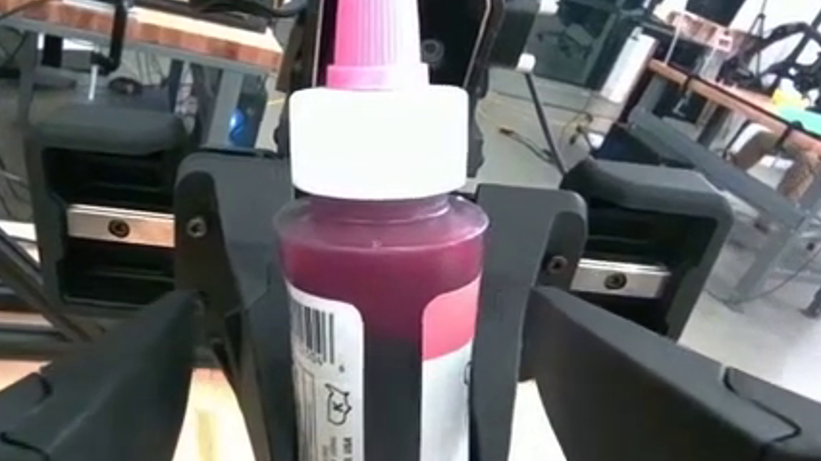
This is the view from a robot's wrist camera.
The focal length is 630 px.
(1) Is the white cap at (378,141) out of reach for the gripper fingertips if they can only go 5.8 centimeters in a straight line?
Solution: Nope
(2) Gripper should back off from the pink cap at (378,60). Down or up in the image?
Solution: down
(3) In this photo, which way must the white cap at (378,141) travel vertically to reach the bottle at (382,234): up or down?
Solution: down
